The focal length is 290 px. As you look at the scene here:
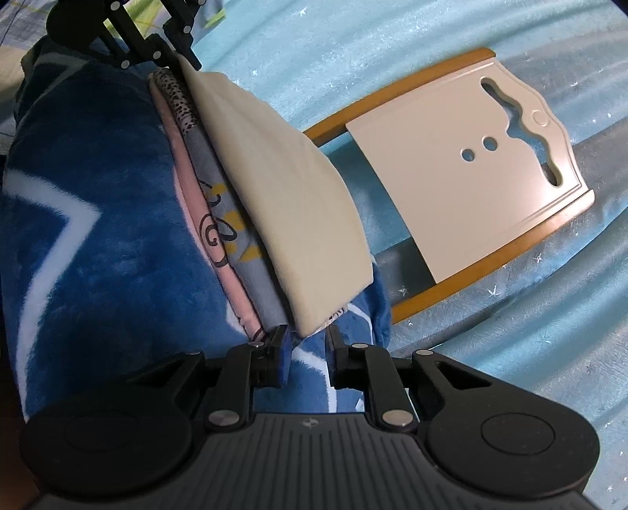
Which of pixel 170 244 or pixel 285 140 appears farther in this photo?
pixel 285 140

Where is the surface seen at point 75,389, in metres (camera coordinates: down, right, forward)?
(0.049, -0.093, 0.079)

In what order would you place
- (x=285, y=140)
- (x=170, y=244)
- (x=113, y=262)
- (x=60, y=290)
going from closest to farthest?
(x=60, y=290) < (x=113, y=262) < (x=170, y=244) < (x=285, y=140)

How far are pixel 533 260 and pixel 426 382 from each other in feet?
1.635

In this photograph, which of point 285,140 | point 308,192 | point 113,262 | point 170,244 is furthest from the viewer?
point 285,140

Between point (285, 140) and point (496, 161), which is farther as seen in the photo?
point (496, 161)

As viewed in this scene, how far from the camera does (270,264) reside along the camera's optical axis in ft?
0.558

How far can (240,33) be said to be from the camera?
1.575 ft

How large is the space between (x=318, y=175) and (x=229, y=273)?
163 millimetres

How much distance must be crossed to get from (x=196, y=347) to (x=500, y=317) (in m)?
0.451

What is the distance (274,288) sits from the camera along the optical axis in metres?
0.169

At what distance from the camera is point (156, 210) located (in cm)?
15.0

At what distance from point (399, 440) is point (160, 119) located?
0.245 metres

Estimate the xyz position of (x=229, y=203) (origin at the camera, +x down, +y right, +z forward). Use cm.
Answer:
(-3.8, -5.1, 17.5)

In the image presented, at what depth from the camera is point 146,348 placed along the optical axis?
112mm

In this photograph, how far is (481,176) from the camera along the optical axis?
16.47 inches

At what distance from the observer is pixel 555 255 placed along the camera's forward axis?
387 millimetres

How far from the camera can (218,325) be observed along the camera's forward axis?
0.508 ft

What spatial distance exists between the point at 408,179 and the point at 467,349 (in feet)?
0.990

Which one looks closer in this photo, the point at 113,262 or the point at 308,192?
the point at 113,262

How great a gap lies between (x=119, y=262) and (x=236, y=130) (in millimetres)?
131

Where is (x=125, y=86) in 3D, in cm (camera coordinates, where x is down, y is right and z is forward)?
(-14.6, -15.1, 16.9)

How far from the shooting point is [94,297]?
103 mm
